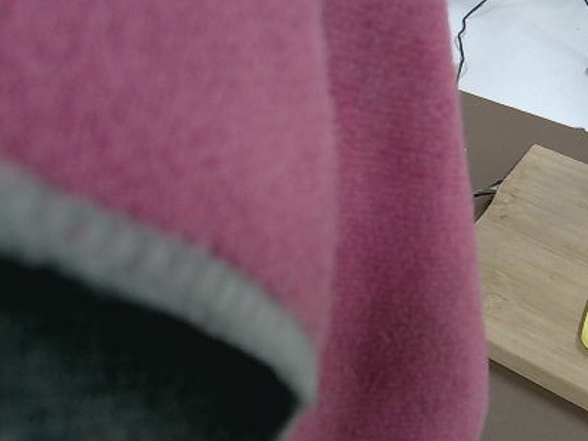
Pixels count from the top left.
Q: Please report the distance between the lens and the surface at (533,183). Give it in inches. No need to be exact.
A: About 22in
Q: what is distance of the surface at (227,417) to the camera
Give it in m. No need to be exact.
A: About 0.09m
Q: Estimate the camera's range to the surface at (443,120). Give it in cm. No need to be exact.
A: About 12cm
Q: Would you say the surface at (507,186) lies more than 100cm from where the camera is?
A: No
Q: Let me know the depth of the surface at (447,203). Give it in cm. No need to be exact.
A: About 12cm
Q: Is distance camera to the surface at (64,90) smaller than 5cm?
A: No
